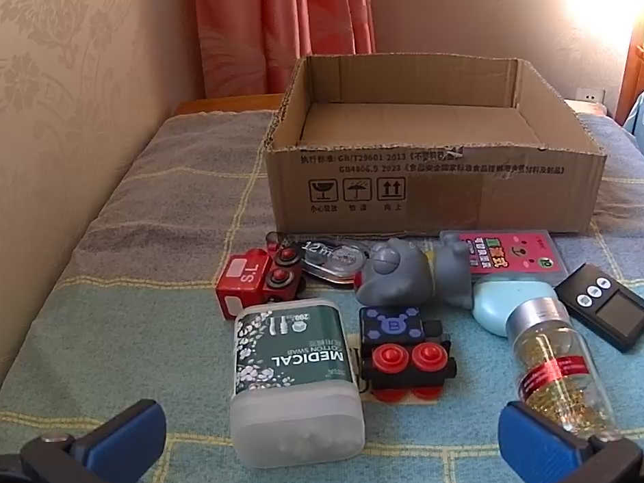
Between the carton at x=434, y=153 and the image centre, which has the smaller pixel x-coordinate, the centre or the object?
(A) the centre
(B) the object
A
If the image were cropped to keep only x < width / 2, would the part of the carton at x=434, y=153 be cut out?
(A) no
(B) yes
B
